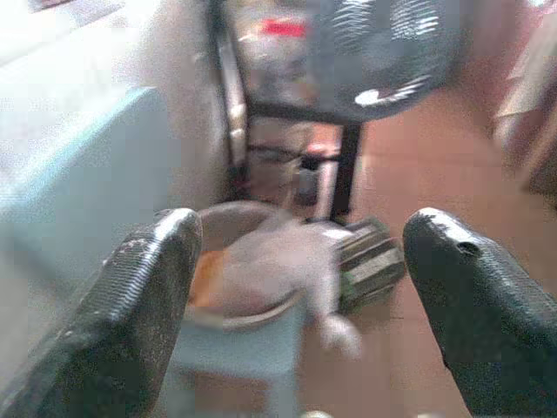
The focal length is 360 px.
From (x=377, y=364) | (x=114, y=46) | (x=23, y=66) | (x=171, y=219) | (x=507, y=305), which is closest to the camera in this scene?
(x=507, y=305)

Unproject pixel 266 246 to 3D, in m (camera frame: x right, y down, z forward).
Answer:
(-0.023, 0.067, 0.596)

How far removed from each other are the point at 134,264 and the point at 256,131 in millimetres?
1059

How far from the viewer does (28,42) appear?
387 mm

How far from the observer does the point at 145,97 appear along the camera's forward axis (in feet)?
1.872

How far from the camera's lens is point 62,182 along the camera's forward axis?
16.00 inches

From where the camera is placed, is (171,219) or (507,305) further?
(171,219)

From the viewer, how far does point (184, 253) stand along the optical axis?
3.38 inches

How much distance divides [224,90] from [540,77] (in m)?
1.120

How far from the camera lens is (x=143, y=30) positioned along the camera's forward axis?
605 mm

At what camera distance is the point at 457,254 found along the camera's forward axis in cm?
7.5

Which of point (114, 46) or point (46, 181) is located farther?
point (114, 46)

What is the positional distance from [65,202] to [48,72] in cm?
15.6

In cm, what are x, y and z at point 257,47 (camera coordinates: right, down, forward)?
(-5.6, -39.3, 87.1)

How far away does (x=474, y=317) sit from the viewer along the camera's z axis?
6.9 centimetres

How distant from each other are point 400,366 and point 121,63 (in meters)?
0.870

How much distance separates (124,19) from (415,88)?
1.601ft

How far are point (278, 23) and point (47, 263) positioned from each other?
691 millimetres

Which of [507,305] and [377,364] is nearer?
[507,305]

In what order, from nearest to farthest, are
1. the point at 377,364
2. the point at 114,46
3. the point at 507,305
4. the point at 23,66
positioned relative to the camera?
the point at 507,305 → the point at 23,66 → the point at 114,46 → the point at 377,364

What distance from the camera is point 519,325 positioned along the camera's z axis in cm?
5.9

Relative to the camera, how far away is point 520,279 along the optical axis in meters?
0.063

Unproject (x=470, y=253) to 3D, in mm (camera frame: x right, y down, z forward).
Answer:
(39, 10, 72)
